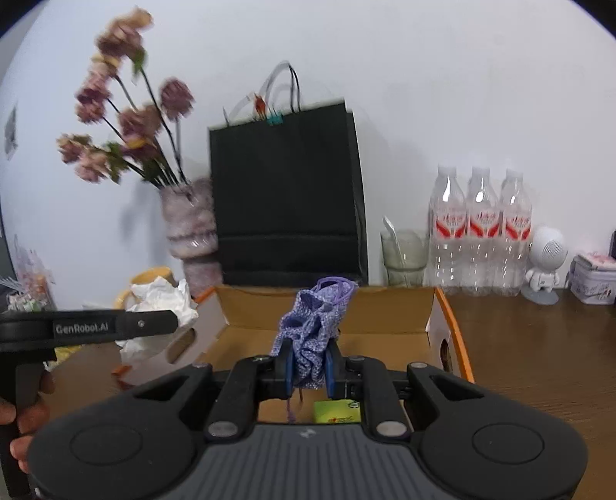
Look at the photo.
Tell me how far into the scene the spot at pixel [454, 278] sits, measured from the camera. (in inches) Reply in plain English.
Its depth is about 18.4 inches.

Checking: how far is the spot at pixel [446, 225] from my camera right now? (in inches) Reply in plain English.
It's roughly 16.6 inches from the lens.

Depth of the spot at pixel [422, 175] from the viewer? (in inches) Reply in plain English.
Looks like 17.9 inches.

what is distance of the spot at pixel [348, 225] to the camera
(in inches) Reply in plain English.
16.1 inches or so.

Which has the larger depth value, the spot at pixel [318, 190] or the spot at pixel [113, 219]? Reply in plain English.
I think the spot at pixel [113, 219].

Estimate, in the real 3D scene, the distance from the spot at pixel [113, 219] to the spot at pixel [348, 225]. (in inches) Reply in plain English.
Somewhere around 29.9 inches.

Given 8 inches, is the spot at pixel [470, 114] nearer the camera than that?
no

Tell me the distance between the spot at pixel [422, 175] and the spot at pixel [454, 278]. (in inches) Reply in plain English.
Somewhere around 7.6 inches.

